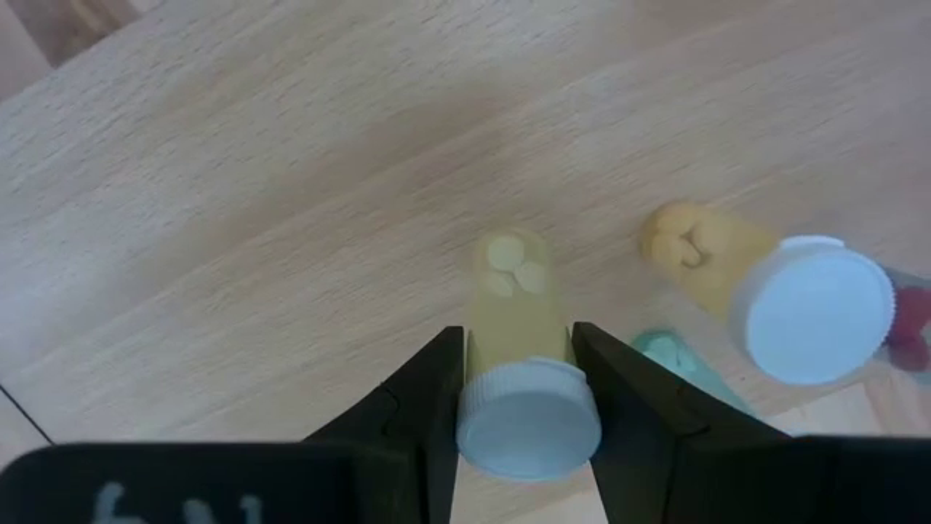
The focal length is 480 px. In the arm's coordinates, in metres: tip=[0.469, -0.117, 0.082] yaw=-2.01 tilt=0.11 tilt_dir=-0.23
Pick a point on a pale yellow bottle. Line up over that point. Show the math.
Pale yellow bottle: pixel (520, 379)
Going straight down, the gripper lands at: (518, 342)
Offset right in the image ~ -0.002 m
Offset up in the image ~ 0.007 m (measured in the arm's xy plane; from this camera angle, the point appears below the landing spot)
Image right, in the arm's axes = (cos(yaw), sin(yaw)) = (cos(-2.01), sin(-2.01)) = (-0.425, -0.905)
Image up, in the arm's axes = (-sin(yaw), cos(yaw)) = (0.905, -0.425)
Move = offset right * image right + offset up * image up = -0.002 * (-0.425, -0.905) + 0.007 * (0.905, -0.425) = (0.007, -0.001) m
New position = tip + move = (0.469, -0.117) + (0.007, -0.001) = (0.476, -0.118) m
Distance to move = sqrt(0.007**2 + (-0.001)**2) = 0.007 m
Already lined up (within 0.02 m)? 0.007 < 0.02, so yes
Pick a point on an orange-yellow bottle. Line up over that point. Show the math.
Orange-yellow bottle: pixel (757, 284)
Going straight down, the gripper lands at: (518, 342)
Offset right in the image ~ 0.042 m
Offset up in the image ~ 0.020 m
Image right, in the arm's axes = (cos(yaw), sin(yaw)) = (cos(-2.01), sin(-2.01)) = (-0.425, -0.905)
Image up, in the arm's axes = (-sin(yaw), cos(yaw)) = (0.905, -0.425)
Move = offset right * image right + offset up * image up = 0.042 * (-0.425, -0.905) + 0.020 * (0.905, -0.425) = (0.000, -0.047) m
New position = tip + move = (0.469, -0.117) + (0.000, -0.047) = (0.469, -0.164) m
Distance to move = sqrt(0.000**2 + (-0.047)**2) = 0.047 m
Already lined up (within 0.02 m)? 0.047 >= 0.02, so no
